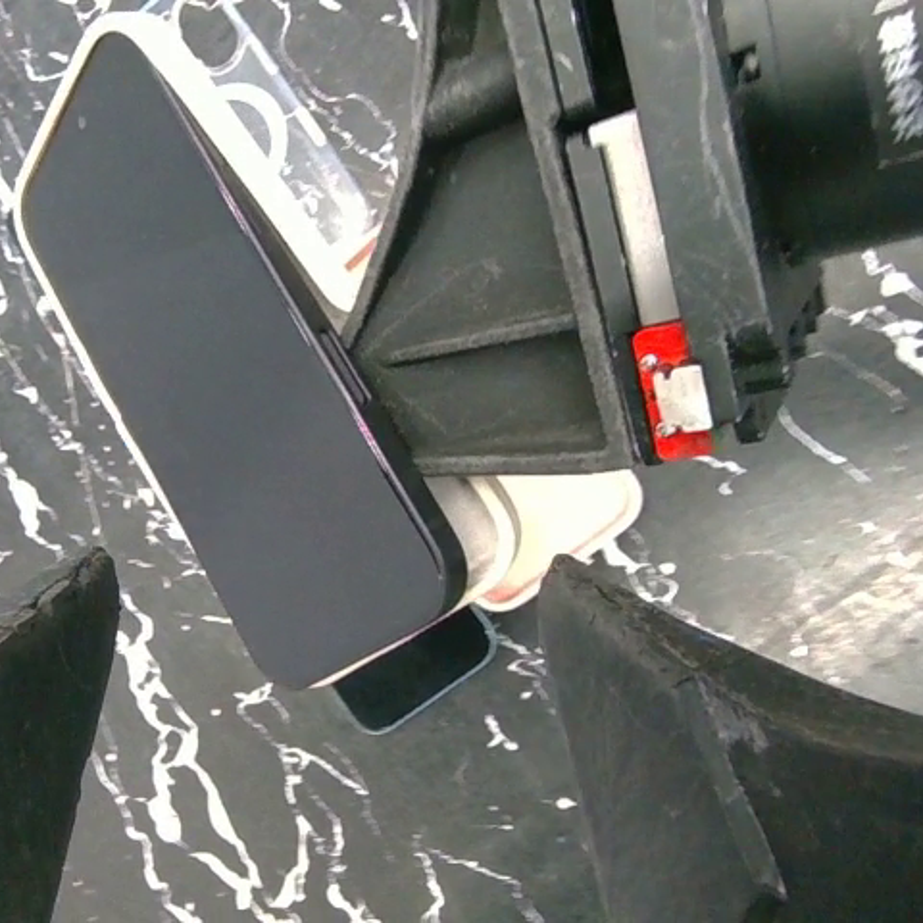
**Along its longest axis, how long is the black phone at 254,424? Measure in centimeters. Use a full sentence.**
At full length, the black phone at 254,424 measures close to 14.7 cm.

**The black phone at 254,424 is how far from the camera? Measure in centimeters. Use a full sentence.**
Judging by eye, the black phone at 254,424 is 17.7 cm from the camera.

